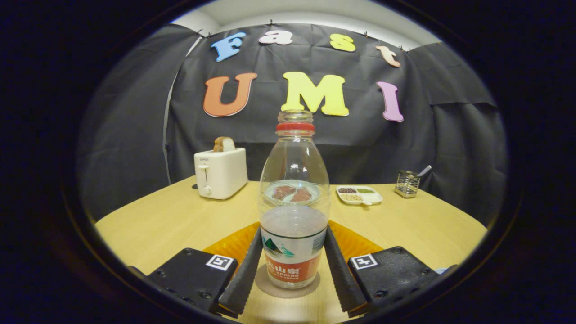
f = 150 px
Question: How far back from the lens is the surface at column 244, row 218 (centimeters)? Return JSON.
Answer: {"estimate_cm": 34.7}

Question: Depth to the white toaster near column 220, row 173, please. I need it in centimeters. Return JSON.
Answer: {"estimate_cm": 41.6}

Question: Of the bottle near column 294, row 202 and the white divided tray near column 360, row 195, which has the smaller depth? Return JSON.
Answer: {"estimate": "bottle"}

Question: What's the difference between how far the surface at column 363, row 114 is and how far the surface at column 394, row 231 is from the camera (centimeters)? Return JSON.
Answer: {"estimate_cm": 39.2}

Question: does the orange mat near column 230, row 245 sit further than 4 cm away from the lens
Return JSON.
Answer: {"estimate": true}

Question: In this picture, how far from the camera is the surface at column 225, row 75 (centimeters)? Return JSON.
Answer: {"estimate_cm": 61.2}

